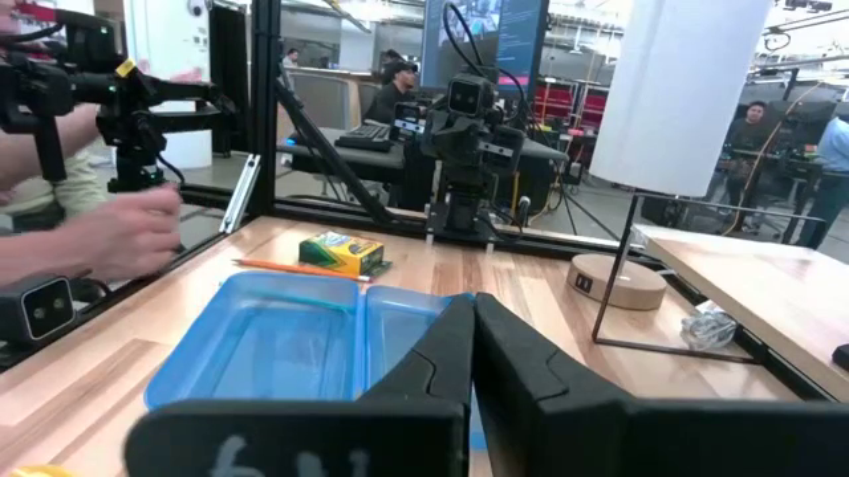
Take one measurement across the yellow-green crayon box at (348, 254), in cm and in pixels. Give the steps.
Physical size ≈ 12.4 cm
Edges: (300, 244), (381, 262)
Size in the image = √((381 − 300)² + (262 − 244)²) = 83 px
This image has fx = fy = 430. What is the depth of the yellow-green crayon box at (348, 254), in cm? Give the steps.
Depth = focal length × physical size / size in the image = 430 × 12.4 / 83 = 64.2 cm
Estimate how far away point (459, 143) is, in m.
0.564
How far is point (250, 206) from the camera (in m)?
0.813
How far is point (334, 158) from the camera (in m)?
0.817
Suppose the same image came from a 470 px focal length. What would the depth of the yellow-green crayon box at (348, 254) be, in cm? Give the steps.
Depth = focal length × physical size / size in the image = 470 × 12.4 / 83 = 70.2 cm
